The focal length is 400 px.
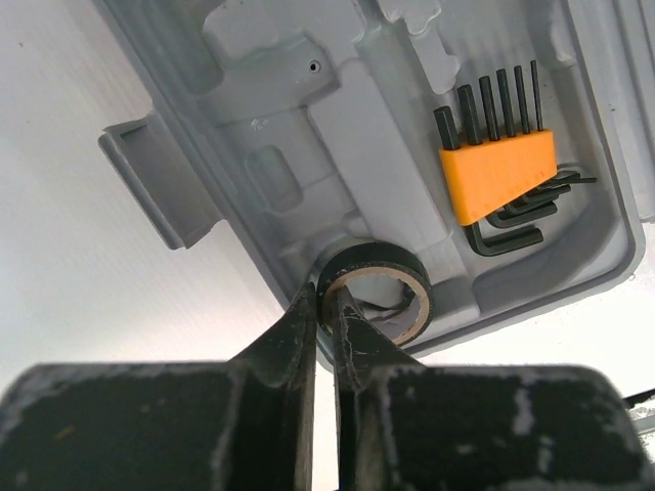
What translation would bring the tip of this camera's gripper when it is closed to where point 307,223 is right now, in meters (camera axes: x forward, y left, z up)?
(0.004, 0.007, 0.027)

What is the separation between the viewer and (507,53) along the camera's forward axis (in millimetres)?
124

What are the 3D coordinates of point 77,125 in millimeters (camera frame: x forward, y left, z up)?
(153, 98, 47)

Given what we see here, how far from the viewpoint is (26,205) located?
0.17 meters

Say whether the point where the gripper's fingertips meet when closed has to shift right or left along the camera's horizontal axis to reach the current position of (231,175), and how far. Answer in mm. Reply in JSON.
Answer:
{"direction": "left", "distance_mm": 34}

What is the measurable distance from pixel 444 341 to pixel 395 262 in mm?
37

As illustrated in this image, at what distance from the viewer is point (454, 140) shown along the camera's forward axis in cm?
13.2

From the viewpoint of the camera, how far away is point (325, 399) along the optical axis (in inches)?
7.63

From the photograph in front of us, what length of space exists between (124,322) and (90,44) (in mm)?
119

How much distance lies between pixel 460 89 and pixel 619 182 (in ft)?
0.19

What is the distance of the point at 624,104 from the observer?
11.6 centimetres

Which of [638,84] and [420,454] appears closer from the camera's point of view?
[420,454]

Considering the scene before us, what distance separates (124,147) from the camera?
0.12 m

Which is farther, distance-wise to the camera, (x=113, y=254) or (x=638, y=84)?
(x=113, y=254)

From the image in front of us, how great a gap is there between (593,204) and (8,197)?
0.23 meters

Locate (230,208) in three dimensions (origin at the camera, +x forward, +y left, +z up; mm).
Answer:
(142, 35, 14)

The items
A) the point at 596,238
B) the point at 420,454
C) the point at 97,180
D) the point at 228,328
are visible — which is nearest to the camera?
the point at 420,454

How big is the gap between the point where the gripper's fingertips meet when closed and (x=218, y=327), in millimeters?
63

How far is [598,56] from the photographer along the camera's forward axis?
112mm

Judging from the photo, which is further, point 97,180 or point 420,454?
point 97,180

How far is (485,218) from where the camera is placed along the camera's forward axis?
14.9 cm

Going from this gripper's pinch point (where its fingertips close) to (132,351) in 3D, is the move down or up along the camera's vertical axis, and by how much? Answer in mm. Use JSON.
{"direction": "down", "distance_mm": 33}

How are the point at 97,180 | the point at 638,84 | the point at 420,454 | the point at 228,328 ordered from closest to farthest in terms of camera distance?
the point at 420,454, the point at 638,84, the point at 97,180, the point at 228,328

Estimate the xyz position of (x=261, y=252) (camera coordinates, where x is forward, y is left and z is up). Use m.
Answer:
(0.150, 0.026, -0.002)

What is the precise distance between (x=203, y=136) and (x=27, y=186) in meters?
0.09

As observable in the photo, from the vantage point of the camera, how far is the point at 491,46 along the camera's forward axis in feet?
0.40

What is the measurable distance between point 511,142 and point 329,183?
0.207ft
